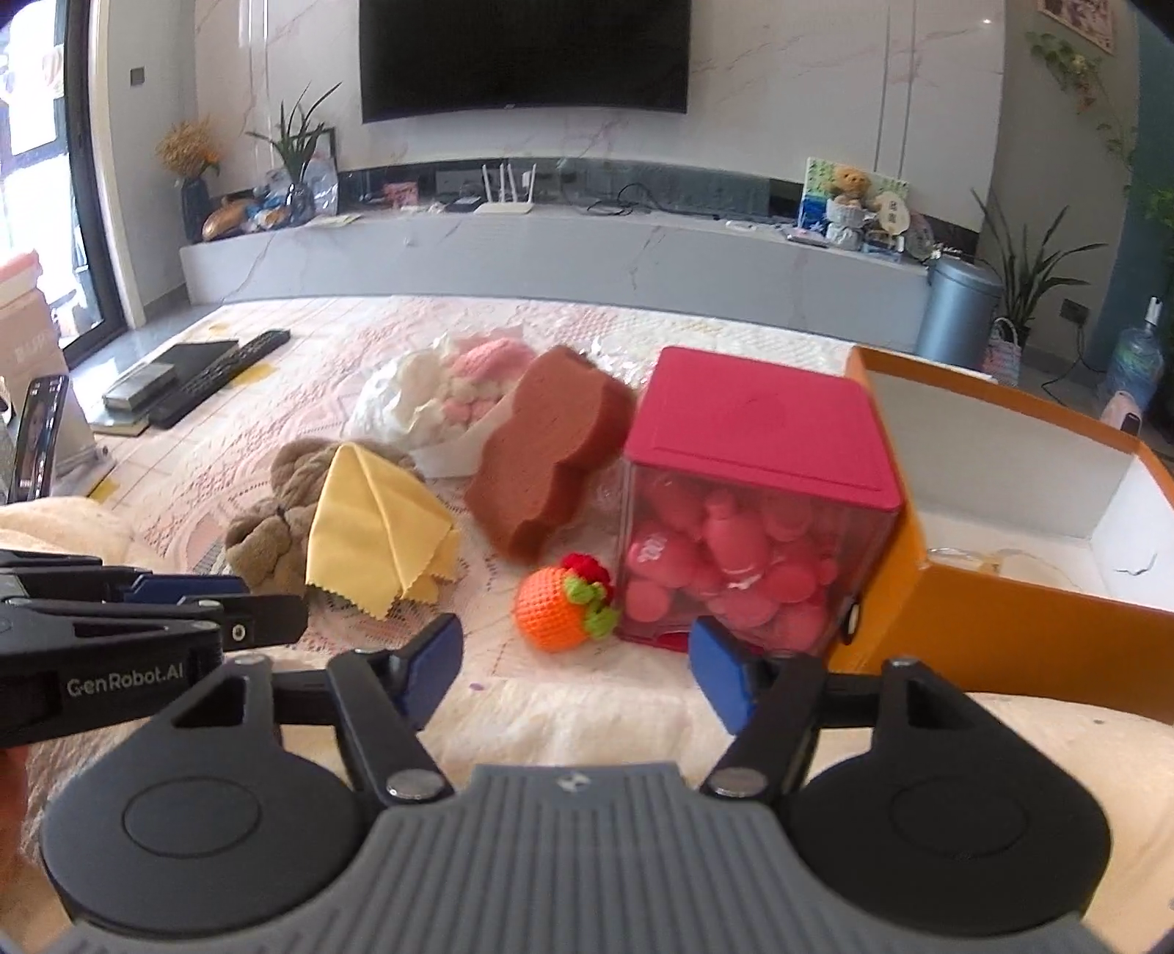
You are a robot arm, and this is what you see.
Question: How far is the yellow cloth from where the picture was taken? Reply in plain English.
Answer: Around 28 centimetres.

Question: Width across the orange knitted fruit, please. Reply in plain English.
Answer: Around 5 centimetres, I'd say.

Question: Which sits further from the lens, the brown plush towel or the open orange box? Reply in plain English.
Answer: The brown plush towel is the more distant one.

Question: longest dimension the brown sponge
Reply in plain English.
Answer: It's about 12 centimetres long.

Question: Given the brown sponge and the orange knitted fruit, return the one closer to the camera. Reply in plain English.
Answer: The orange knitted fruit is closer to the camera.

